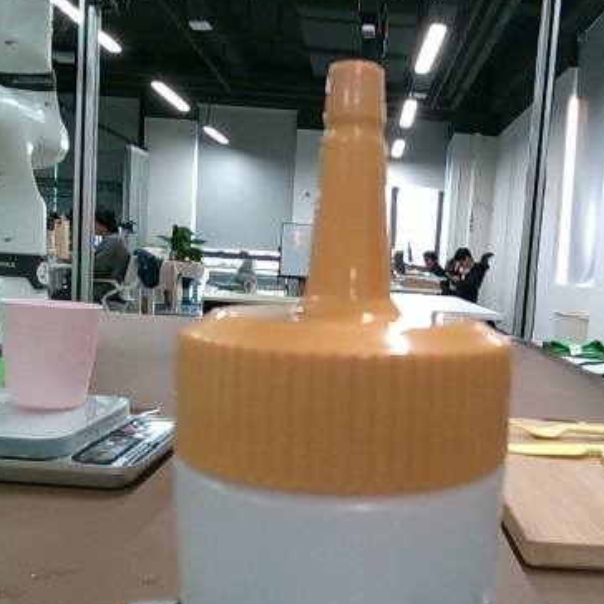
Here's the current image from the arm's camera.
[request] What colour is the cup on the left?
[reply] The cup on the left is pink.
[request] What vertical offset, in the gripper frame, lies between the orange nozzle cap at (342, 349) and the gripper's approach axis, in millimetres?
[reply] up: 67 mm
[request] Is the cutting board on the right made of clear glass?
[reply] No, the board on the right looks like wood.
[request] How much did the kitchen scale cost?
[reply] Can't tell from the photo.
